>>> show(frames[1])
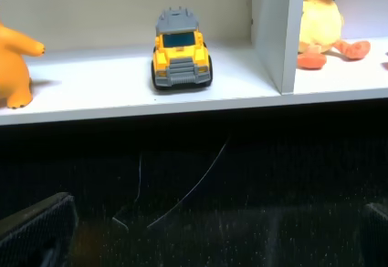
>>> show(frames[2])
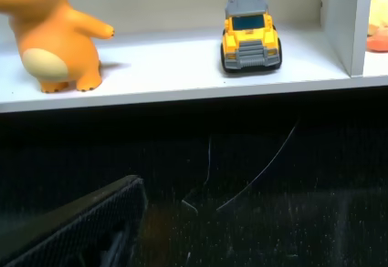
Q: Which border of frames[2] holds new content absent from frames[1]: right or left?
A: left
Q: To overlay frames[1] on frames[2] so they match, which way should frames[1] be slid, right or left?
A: right
